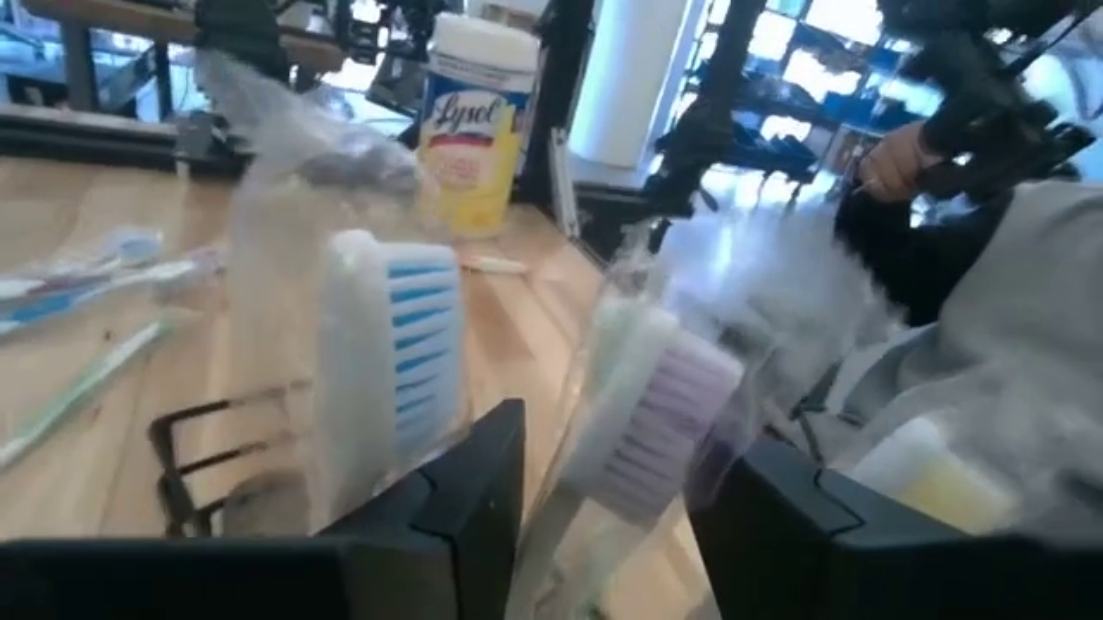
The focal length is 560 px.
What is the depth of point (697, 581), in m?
0.288
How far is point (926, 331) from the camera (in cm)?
74.1
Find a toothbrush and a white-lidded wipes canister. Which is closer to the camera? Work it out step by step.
Toothbrush: at (652, 450), depth ≈ 8.1 cm
White-lidded wipes canister: at (485, 54), depth ≈ 52.2 cm
Comparison: 8.1 < 52.2
Closer to the camera: toothbrush
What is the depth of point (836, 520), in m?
0.061
